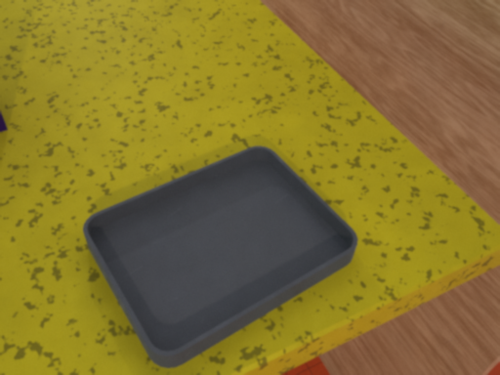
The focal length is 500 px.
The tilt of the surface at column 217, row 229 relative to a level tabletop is 0 deg.
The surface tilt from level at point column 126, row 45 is 0 deg.
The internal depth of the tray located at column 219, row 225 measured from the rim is 1.1 cm.
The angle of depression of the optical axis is 47 deg.
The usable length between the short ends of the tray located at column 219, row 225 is 12.6 cm.
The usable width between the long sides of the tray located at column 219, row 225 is 9.6 cm.
